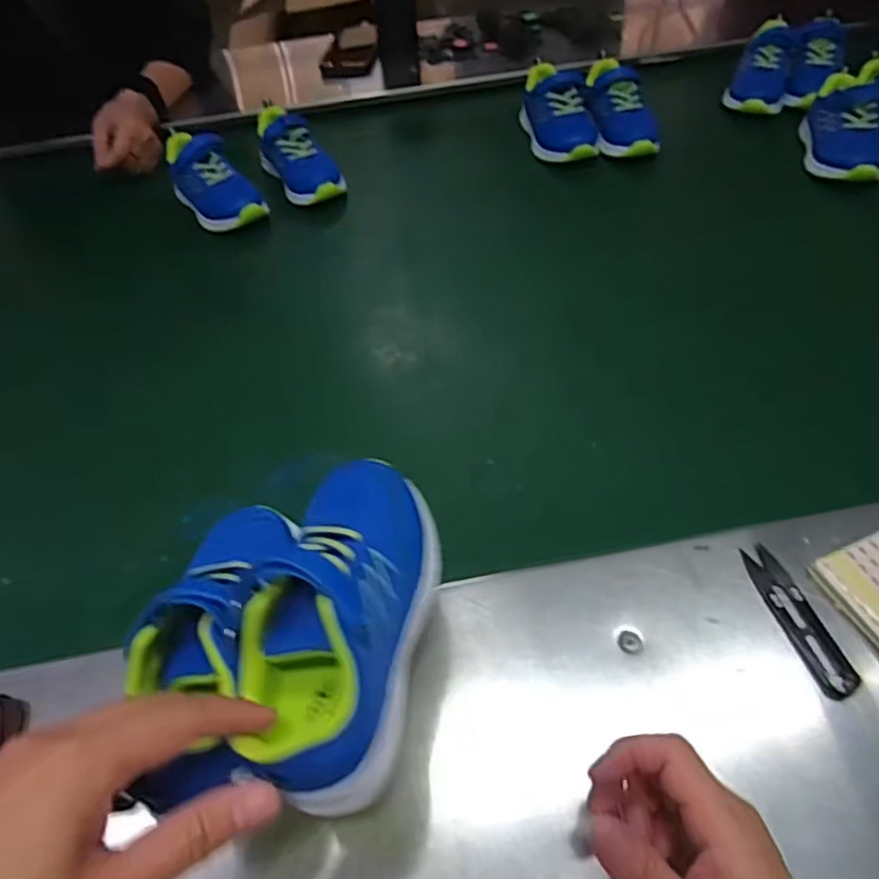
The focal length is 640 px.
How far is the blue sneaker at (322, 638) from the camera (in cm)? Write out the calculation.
Edge pixels: (379, 459), (294, 807)
Actual span across the view ≈ 17.2 cm
Span in pixels = √((379 - 294)² + (807 - 459)²) = 358 px
Depth = focal length × actual span / span in pixels = 640 × 17.2 / 358 = 30.7 cm
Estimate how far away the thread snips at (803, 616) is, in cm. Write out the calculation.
Edge pixels: (740, 548), (844, 699)
Actual span across the view ≈ 11.7 cm
Span in pixels = √((844 - 740)² + (699 - 548)²) = 183 px
Depth = focal length × actual span / span in pixels = 640 × 11.7 / 183 = 40.9 cm
